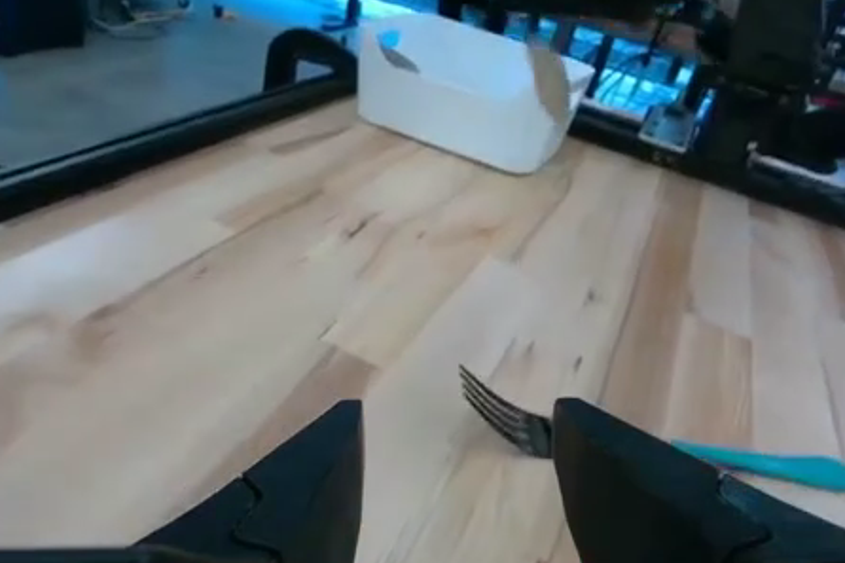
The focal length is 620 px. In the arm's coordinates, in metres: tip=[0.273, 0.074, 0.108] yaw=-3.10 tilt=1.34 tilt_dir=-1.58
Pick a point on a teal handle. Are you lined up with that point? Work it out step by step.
Teal handle: at (821, 472)
Spot straight below the gripper: below the image
Gap right in the image ≈ 0.218 m
Gap up in the image ≈ 0.125 m
Image right, in the arm's axes = (cos(yaw), sin(yaw)) = (cos(-3.10), sin(-3.10)) = (-0.999, -0.042)
Image up, in the arm's axes = (-sin(yaw), cos(yaw)) = (0.042, -0.999)
Move = gap right * image right + gap up * image up = 0.218 * (-0.999, -0.042) + 0.125 * (0.042, -0.999) = (-0.213, -0.134) m
Target = tip + move = (0.273, 0.074) + (-0.213, -0.134) = (0.060, -0.060) m
Distance to move = sqrt((-0.213)^2 + (-0.134)^2) = 0.252 m
Lined up (within 0.02 m)? 0.252 >= 0.02, so no
